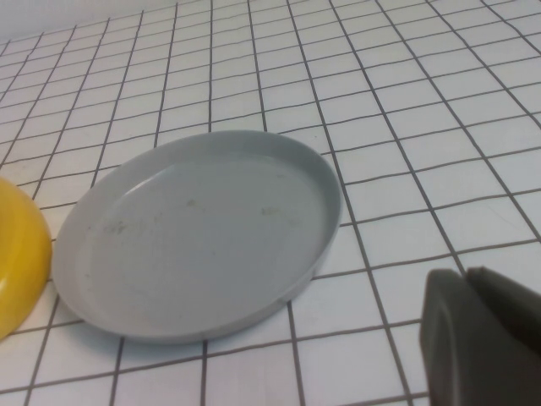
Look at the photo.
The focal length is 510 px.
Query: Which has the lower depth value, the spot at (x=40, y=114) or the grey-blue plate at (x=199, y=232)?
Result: the grey-blue plate at (x=199, y=232)
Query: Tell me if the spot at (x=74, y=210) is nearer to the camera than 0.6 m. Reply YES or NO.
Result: YES
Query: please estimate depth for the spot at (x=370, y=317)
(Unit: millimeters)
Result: 272 mm
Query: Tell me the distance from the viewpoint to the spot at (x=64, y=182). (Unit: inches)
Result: 16.9 in
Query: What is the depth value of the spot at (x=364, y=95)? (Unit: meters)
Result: 0.446 m
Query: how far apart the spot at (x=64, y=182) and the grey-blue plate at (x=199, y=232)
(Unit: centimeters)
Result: 15.4 cm
